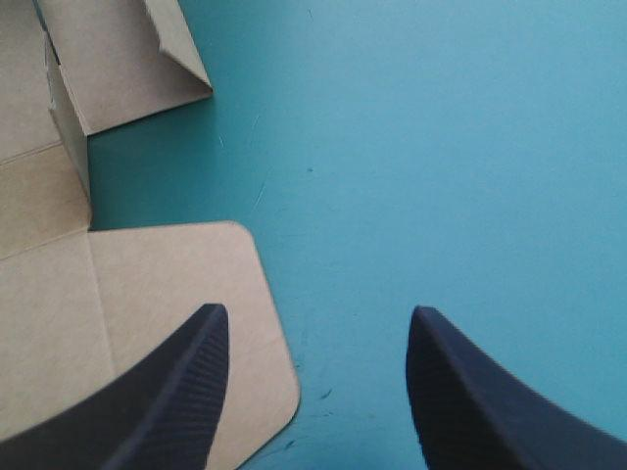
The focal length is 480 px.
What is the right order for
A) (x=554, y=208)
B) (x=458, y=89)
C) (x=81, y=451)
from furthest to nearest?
(x=458, y=89), (x=554, y=208), (x=81, y=451)

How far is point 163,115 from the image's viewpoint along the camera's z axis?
388 mm

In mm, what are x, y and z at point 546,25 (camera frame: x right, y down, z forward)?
(198, -158, 414)

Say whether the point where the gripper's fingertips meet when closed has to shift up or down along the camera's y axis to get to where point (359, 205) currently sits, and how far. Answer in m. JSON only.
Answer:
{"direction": "up", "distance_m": 0.037}

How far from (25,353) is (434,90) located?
33.8 centimetres

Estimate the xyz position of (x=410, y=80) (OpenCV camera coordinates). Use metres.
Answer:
(0.079, -0.106, 0.392)

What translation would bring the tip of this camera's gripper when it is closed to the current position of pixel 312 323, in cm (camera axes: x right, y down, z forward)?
(-0.2, 3.7, 17.9)

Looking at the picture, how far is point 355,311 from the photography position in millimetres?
303

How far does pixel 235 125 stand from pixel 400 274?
17.3 cm

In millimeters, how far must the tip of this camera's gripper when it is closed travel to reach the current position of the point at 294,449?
177

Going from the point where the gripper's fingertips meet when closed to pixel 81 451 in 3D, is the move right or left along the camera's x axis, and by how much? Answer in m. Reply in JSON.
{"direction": "left", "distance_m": 0.030}

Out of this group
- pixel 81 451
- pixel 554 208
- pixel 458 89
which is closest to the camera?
pixel 81 451

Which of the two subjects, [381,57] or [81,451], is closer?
[81,451]

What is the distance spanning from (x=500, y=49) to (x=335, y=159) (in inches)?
6.82

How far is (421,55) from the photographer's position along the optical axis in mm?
405

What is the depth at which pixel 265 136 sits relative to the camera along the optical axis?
14.69 inches

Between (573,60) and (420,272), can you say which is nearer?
(420,272)

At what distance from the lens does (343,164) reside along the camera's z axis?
0.357 metres

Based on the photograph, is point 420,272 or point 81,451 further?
point 420,272

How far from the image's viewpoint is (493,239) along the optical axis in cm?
32.2

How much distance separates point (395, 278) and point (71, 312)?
20.6 centimetres

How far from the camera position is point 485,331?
294 millimetres

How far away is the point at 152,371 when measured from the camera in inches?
3.40

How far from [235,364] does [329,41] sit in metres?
0.278

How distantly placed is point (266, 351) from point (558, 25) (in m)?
0.359

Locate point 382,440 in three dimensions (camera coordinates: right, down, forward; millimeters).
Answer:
(39, 126, 269)

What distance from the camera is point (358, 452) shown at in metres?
0.267
